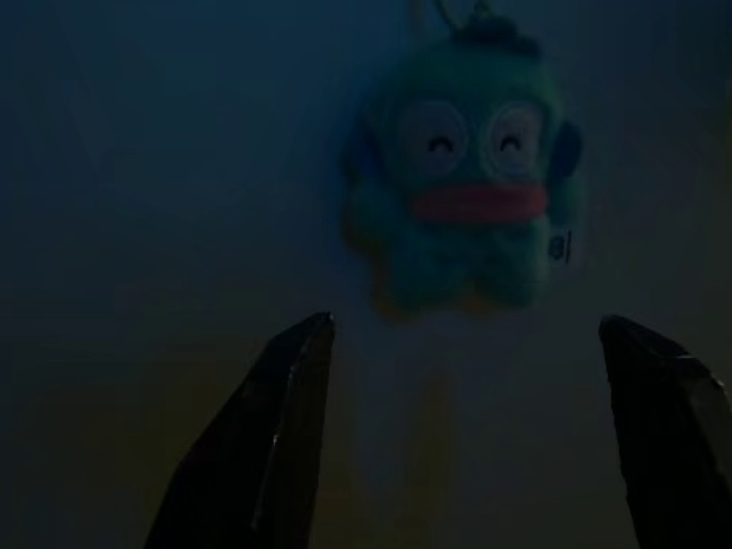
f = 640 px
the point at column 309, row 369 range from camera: 4 in
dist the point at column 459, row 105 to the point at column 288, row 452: 6 in
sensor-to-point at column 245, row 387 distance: 3 in
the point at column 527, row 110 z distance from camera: 9 in
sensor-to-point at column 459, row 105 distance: 8 in
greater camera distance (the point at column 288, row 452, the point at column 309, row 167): the point at column 309, row 167
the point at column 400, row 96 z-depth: 9 in
